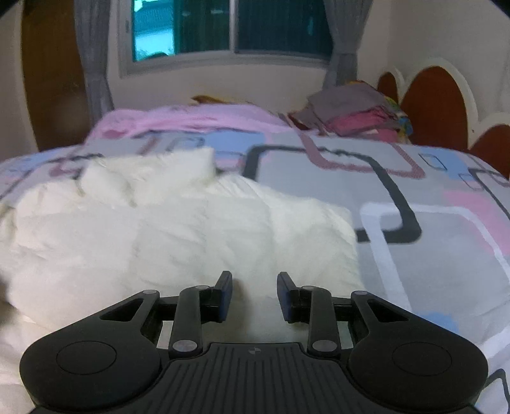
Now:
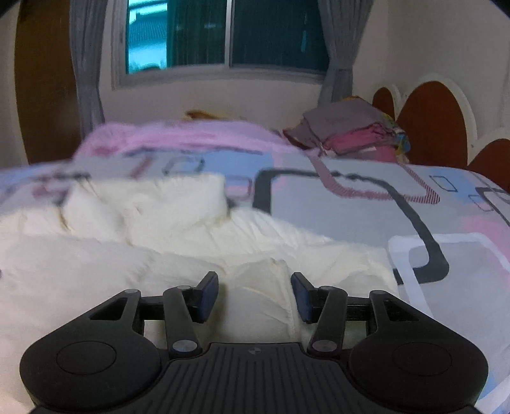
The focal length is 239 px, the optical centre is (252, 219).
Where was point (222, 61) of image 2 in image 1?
[228, 47]
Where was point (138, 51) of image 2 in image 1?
[145, 38]
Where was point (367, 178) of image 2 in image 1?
[353, 153]
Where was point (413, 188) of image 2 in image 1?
[399, 164]
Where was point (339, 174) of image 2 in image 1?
[326, 150]
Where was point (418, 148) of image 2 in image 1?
[420, 132]
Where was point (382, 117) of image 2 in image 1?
[385, 100]
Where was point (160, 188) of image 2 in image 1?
[162, 160]
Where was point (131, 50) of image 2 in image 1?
[137, 38]
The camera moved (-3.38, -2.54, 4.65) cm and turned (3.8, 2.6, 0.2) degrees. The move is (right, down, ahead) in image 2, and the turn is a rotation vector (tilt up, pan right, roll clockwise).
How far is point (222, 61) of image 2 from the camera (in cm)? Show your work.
Same point in image 1: (228, 47)
Lens distortion: too large to triangulate
Estimated depth ≈ 146.1 cm
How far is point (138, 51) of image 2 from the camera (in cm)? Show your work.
Same point in image 1: (145, 38)
Lens distortion: too large to triangulate
Estimated depth ≈ 132.7 cm
